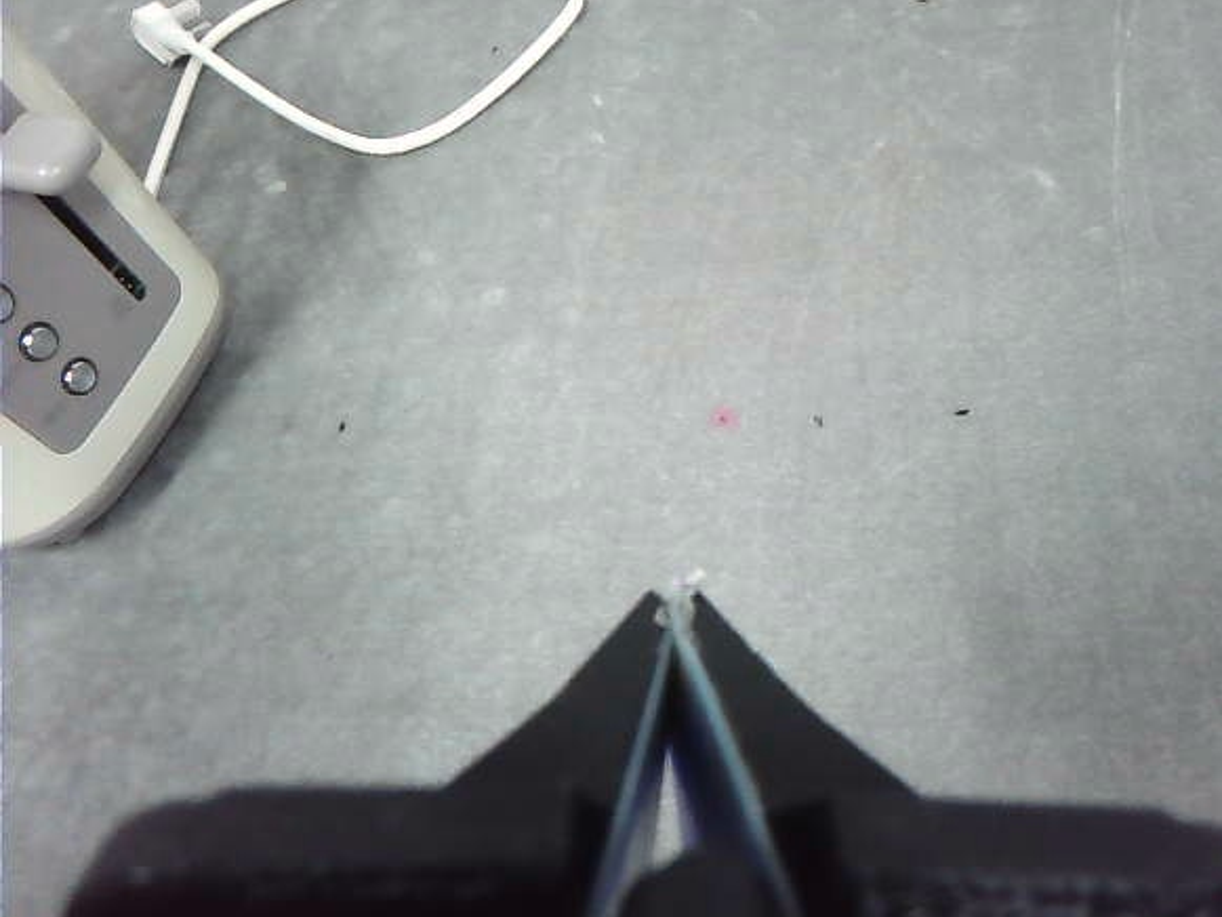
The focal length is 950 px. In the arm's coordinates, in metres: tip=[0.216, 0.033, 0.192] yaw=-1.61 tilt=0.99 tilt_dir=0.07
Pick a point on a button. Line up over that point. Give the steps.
Button: at (38, 339)
Spot straight below the gripper: (783, 863)
Offset right in the image ≈ -0.238 m
Offset up in the image ≈ 0.152 m
Image right, in the arm's axes = (cos(yaw), sin(yaw)) = (cos(-1.61), sin(-1.61)) = (-0.039, -0.999)
Image up, in the arm's axes = (-sin(yaw), cos(yaw)) = (0.999, -0.039)
Move = offset right × image right + offset up × image up = -0.238 × (-0.039, -0.999) + 0.152 × (0.999, -0.039) = (0.161, 0.232) m
New position = tip + move = (0.216, 0.033) + (0.161, 0.232) = (0.377, 0.265) m
Distance to move = √(0.161² + 0.232²) = 0.282 m
Lined up before moving (within 0.02 m)? 0.282 ≥ 0.02, so no
